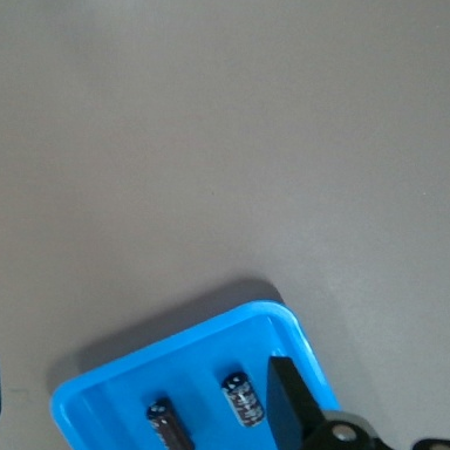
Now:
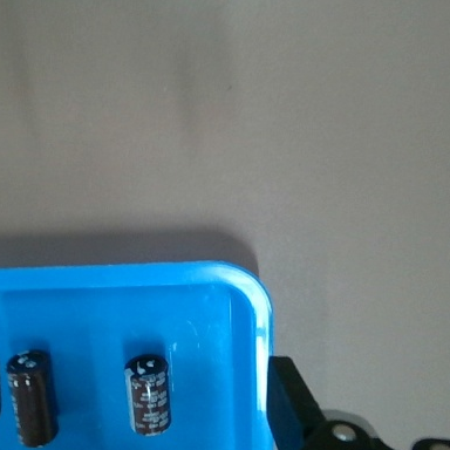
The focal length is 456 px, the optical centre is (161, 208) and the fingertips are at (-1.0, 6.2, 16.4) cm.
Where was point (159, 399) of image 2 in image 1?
[251, 400]
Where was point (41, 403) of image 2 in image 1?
[178, 432]
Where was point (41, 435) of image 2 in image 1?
out of view
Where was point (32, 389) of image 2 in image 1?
[168, 425]
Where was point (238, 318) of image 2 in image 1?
[280, 332]
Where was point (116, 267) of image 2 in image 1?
[191, 329]
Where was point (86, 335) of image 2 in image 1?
[188, 378]
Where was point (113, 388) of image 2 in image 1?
[219, 404]
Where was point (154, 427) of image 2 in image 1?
[255, 418]
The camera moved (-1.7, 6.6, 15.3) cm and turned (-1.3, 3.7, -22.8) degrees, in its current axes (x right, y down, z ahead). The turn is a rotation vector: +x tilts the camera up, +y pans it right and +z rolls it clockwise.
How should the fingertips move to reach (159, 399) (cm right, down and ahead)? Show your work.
In image 1: (251, 400)
Lens distortion: small
Without the rotation = (251, 400) rotated by (1.3, -3.7, 22.8) degrees = (143, 401)
Disparity in x = 143 - 159 = -16 px
Pixels from centre = 143 - 161 = -18 px
Depth = (focal length * move right - pixels from centre * move ahead) / disparity = (456 * (-1.7) - (-18) * 15.3) / (-16) = (-775.2 - (-275.4)) / (-16) = -499.8 / (-16) = 31.2 cm
Right of the camera = (x - centre x) * depth / focal length = (159 - 161) * 31.2 / 456 = -0.1 cm
Down from the camera = (y - centre y) * depth / focal length = (399 - 208) * 31.2 / 456 = 13.1 cm
From the fingertips = (right, down, depth) - fingertips = (-0.1, 13.1, 31.2) - (-1.0, 6.2, 16.4) = (0.9, 6.9, 14.8) cm
Between the fingers? no
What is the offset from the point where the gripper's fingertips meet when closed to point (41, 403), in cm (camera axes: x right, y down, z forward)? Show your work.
In image 1: (178, 432)
Lens distortion: small
Without the rotation = (178, 432) rotated by (1.3, -3.7, 22.8) degrees = (64, 404)
Disparity in x = 64 - 41 = 23 px
Pixels from centre = 64 - 161 = -97 px
Depth = (focal length * move right - pixels from centre * move ahead) / disparity = (456 * (-1.7) - (-97) * 15.3) / 23 = (-775.2 - (-1484.1)) / 23 = 708.9 / 23 = 30.8 cm
Right of the camera = (x - centre x) * depth / focal length = (41 - 161) * 30.8 / 456 = -8.1 cm
Down from the camera = (y - centre y) * depth / focal length = (403 - 208) * 30.8 / 456 = 13.2 cm
From the fingertips = (right, down, depth) - fingertips = (-8.1, 13.2, 30.8) - (-1.0, 6.2, 16.4) = (-7.1, 7.0, 14.4) cm
Between the fingers? no
